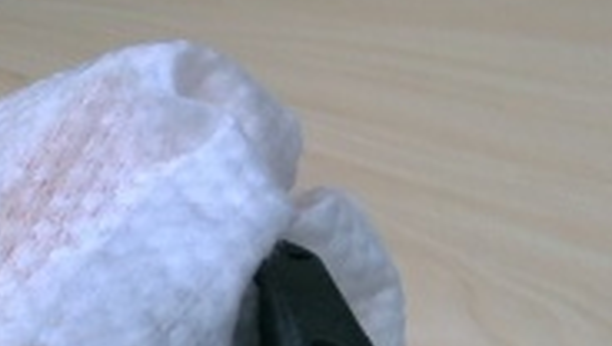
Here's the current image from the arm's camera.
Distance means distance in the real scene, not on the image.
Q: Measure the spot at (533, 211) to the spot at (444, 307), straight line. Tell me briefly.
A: Best guess: 5.0 cm.
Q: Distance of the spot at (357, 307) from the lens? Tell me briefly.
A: Its depth is about 11.2 cm.
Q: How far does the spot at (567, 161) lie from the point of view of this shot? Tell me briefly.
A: About 26.5 cm from the camera.
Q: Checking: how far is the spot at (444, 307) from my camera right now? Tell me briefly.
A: Maybe 21.7 cm.
